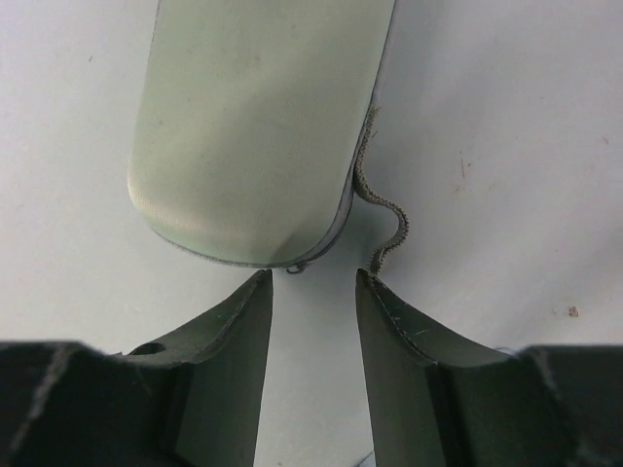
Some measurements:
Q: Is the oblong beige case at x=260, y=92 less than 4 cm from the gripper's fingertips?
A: No.
